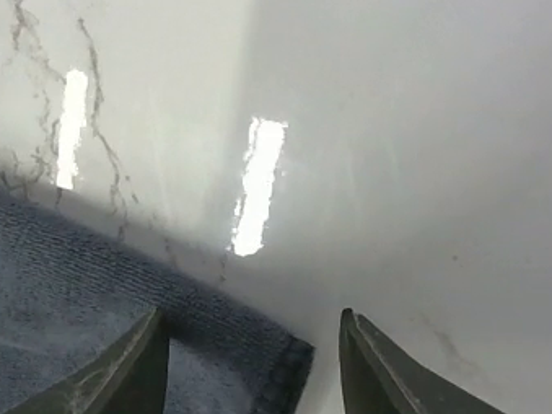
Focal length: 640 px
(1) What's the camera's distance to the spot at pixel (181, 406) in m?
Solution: about 0.166 meters
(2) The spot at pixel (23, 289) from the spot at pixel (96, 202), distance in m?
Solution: about 0.032 meters
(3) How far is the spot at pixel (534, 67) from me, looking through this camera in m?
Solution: about 0.130 meters
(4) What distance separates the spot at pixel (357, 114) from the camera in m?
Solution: about 0.145 meters
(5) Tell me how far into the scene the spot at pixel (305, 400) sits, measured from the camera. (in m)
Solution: about 0.163 meters
